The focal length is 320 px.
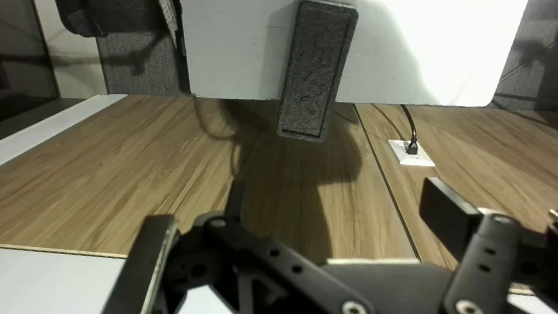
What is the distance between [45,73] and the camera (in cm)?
134.3

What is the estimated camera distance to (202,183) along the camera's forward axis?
0.718 metres

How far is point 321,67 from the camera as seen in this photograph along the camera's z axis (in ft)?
0.979

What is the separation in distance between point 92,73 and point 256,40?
1.287 m

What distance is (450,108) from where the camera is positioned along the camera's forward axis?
1.236 m

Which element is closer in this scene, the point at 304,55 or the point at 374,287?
the point at 374,287

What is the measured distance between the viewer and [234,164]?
2.626 ft

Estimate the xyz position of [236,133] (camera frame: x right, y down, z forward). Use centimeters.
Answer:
(-13.2, -7.4, 98.7)

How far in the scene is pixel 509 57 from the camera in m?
1.145

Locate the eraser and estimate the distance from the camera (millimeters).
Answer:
[314,69], 300 millimeters

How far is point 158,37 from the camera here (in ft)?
4.085

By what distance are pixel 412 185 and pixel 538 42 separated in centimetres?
84.6

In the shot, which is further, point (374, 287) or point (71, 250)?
point (71, 250)

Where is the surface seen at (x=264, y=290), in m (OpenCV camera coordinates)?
(-0.004, 0.040, 0.096)

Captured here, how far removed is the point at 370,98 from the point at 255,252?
27.2 centimetres

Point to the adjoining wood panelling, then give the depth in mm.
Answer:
[130, 143], 901 mm

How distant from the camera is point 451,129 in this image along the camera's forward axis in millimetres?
1037

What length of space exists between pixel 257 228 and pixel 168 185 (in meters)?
0.251

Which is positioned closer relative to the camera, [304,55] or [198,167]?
[304,55]
